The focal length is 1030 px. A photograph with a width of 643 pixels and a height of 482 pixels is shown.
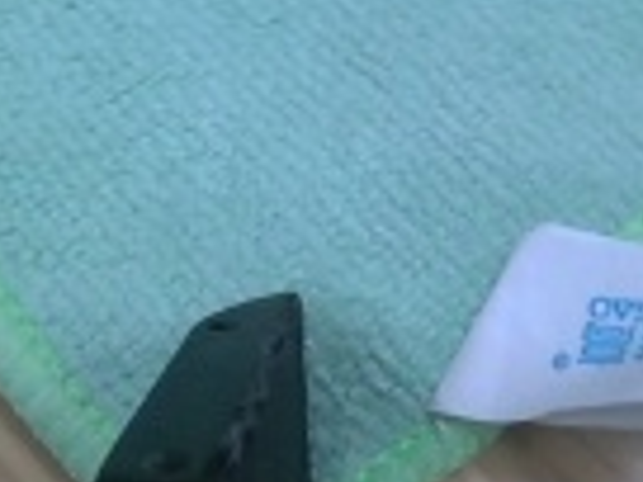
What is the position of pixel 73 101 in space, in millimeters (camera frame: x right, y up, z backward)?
(-26, 15, -115)

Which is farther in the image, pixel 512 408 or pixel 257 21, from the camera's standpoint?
pixel 257 21

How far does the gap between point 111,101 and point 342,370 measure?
0.040m

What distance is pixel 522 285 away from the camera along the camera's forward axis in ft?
0.305

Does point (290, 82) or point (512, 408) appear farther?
point (290, 82)

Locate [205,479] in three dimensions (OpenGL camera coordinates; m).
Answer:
(-0.007, -0.015, -0.066)

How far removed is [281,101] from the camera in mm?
113

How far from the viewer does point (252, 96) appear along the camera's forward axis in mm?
113

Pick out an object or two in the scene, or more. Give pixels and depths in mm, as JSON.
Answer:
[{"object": "small white care label", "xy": [612, 361], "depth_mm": 89}]

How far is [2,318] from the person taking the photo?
0.345ft

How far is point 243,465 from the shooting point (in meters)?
0.072

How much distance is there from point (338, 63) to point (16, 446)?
0.173ft

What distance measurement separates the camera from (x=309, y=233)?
0.104m

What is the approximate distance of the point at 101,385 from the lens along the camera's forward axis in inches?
3.95

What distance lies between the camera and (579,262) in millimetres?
92

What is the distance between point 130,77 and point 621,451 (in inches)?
2.64

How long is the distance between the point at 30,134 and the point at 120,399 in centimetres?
3.2
